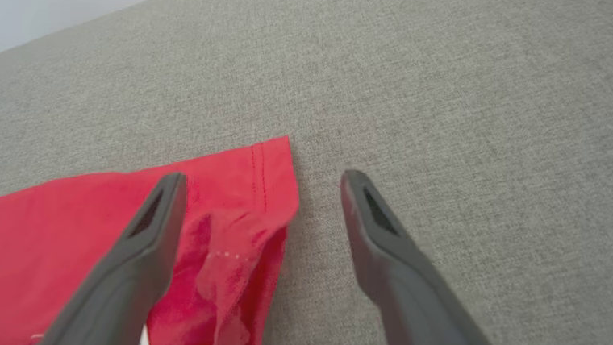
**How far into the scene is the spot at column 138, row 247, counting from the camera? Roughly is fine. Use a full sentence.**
Relative to the camera, the spot at column 138, row 247 sits at a depth of 0.08 m.

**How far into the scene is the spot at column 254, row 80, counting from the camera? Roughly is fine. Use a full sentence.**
Relative to the camera, the spot at column 254, row 80 sits at a depth of 0.23 m.

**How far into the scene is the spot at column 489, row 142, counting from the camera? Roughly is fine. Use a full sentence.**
Relative to the camera, the spot at column 489, row 142 sits at a depth of 0.17 m.

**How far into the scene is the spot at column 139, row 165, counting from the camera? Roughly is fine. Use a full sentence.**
Relative to the camera, the spot at column 139, row 165 sits at a depth of 0.20 m.

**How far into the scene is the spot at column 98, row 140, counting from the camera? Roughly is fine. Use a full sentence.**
Relative to the camera, the spot at column 98, row 140 sits at a depth of 0.22 m.

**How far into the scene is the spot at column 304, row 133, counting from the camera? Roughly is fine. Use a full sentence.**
Relative to the camera, the spot at column 304, row 133 sits at a depth of 0.19 m.

